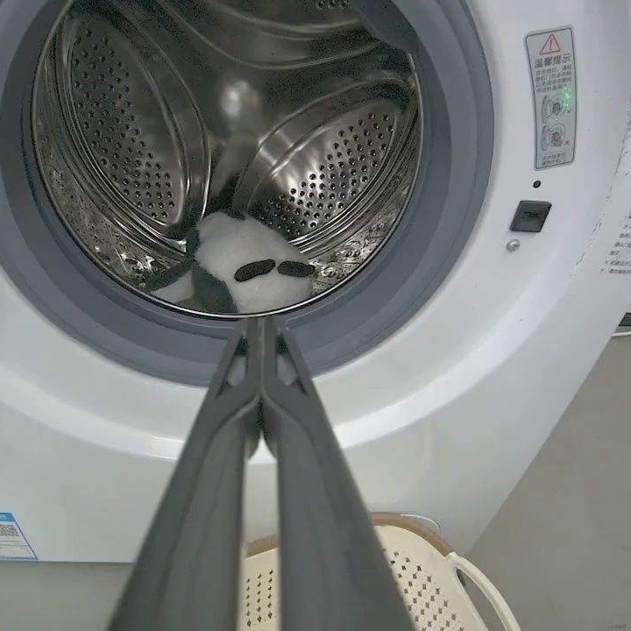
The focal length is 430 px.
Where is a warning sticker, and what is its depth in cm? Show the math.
Position in the image: (550, 53)
Edge pixels: (548, 31), (558, 164)
Span in pixels = √((558 - 548)² + (164 - 31)²) = 133 px
Real span ≈ 8.0 cm
Depth = focal length × real span / span in pixels = 430 × 8.0 / 133 = 25.9 cm
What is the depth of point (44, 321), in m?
0.332
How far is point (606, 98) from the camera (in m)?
0.243
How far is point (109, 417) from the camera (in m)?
0.391
